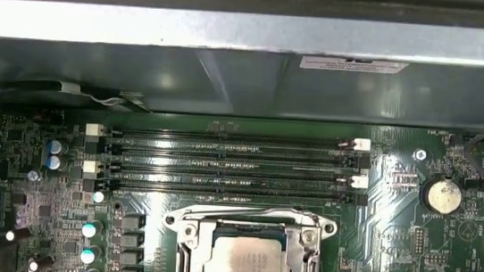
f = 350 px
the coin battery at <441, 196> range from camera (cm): 20.9
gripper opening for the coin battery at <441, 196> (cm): 2.5
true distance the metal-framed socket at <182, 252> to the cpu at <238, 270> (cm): 3.5
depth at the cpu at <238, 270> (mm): 205
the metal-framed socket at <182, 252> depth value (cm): 20.8
